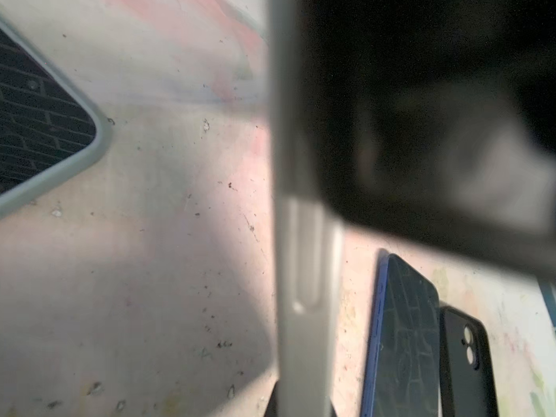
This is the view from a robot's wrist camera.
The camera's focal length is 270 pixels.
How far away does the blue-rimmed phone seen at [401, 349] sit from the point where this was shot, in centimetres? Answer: about 17.3cm
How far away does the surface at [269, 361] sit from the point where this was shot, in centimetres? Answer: about 13.0cm
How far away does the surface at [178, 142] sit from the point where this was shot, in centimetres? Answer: about 15.1cm
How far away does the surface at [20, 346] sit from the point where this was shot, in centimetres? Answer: about 9.0cm
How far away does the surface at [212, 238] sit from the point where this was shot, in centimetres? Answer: about 14.0cm
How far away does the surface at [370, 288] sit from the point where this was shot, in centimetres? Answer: about 19.1cm
